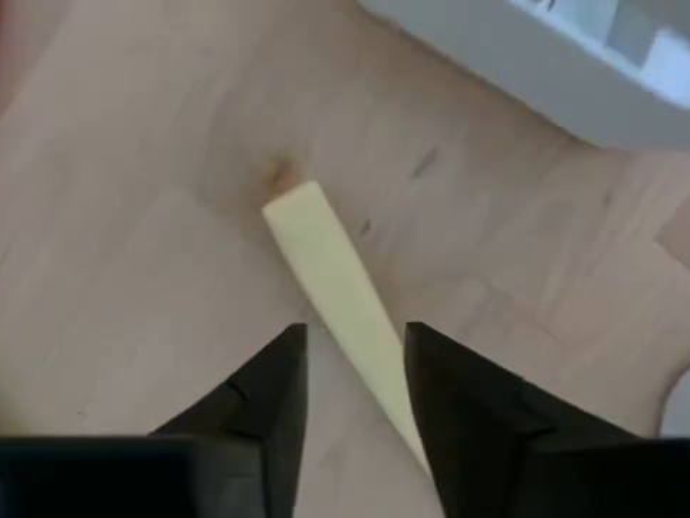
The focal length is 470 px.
Prompt: Depth to the spot at pixel (x=669, y=317), please. Tell me briefly.
Response: 17.2 cm from the camera.

Prompt: Depth to the spot at pixel (x=286, y=101), please. Tell me briefly.
Response: 13.7 cm from the camera.

Prompt: Depth to the spot at pixel (x=607, y=148), please. Tell me briefly.
Response: 15.8 cm from the camera.

Prompt: Depth to the spot at pixel (x=265, y=446), please. Tell me briefly.
Response: 5.7 cm from the camera.

Prompt: Depth to the spot at pixel (x=25, y=45), please. Tell me briefly.
Response: 12.2 cm from the camera.

Prompt: Depth to the spot at pixel (x=3, y=141), please. Tell me briefly.
Response: 12.5 cm from the camera.

Prompt: So how far is the spot at pixel (x=25, y=45) from the spot at pixel (x=265, y=446)? Tell me briefly.
Response: Best guess: 13.2 cm.

